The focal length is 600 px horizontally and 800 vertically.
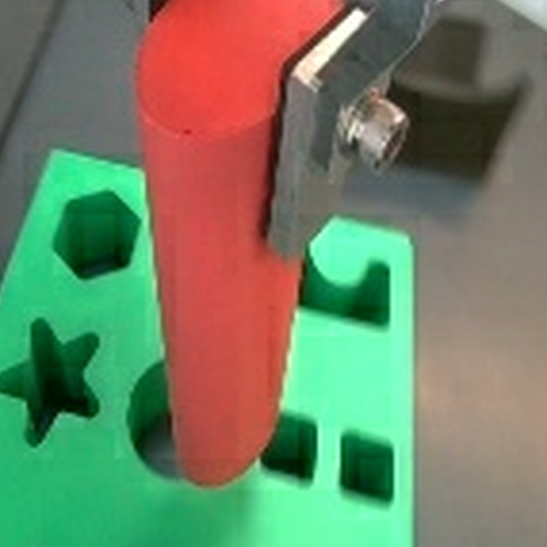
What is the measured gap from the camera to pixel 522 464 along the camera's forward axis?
1.236ft

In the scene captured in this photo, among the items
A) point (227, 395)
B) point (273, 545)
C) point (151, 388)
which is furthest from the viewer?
point (151, 388)

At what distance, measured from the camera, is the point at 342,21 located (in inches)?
4.84

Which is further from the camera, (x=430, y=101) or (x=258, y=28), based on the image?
(x=430, y=101)

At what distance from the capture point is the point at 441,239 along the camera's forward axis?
0.448m

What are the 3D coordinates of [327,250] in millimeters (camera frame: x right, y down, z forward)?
(31, -10, 366)

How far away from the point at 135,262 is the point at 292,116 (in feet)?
0.792

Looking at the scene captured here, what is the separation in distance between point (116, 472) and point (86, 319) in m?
0.070

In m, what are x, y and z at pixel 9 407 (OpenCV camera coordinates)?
(-0.134, 0.051, 0.290)

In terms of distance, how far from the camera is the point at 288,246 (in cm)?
13.3

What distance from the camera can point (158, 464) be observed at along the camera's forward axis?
338 millimetres

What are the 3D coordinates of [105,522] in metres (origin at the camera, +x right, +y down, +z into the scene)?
(-0.079, 0.088, 0.273)

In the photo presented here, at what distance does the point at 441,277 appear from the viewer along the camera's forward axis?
1.418ft

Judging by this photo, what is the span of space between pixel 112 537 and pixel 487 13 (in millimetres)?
495

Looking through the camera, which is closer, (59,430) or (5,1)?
(59,430)

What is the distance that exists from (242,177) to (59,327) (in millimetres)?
223

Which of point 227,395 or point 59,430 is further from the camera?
point 59,430

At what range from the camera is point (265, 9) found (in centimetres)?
13.3

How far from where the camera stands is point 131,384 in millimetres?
307

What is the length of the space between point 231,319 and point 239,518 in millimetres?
149

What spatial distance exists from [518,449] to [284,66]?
0.317 m

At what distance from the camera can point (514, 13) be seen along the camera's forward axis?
1.930 feet

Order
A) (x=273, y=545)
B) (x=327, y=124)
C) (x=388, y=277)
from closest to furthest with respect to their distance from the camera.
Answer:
(x=327, y=124), (x=273, y=545), (x=388, y=277)
